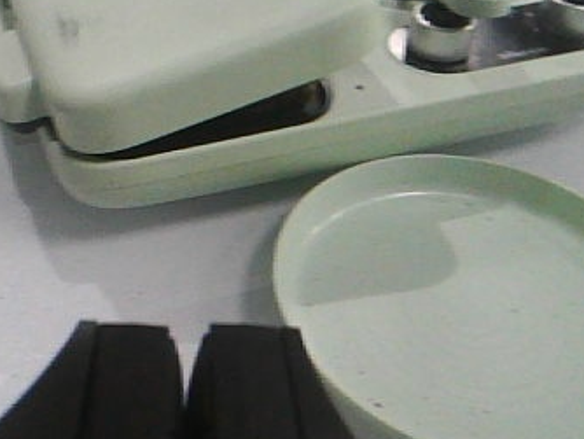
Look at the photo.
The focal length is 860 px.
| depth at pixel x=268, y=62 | 0.388 m |
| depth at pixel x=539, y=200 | 0.467 m |
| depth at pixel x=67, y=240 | 0.433 m |
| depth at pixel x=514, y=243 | 0.455 m |
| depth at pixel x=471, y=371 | 0.395 m |
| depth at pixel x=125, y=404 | 0.094 m |
